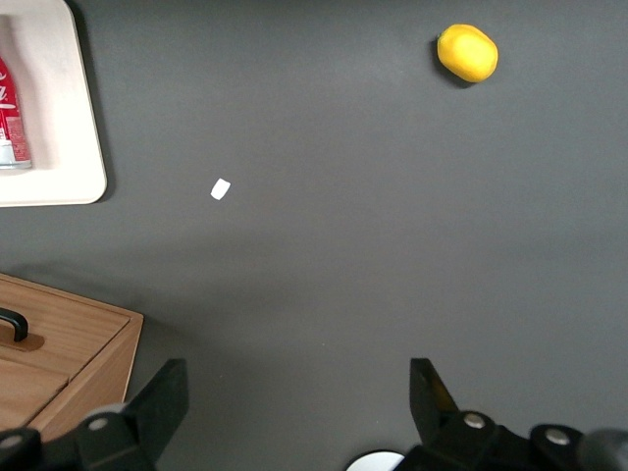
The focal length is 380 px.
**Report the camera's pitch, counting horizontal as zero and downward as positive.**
74°

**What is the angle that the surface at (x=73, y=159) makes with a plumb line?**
89°

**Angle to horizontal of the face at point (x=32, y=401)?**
86°

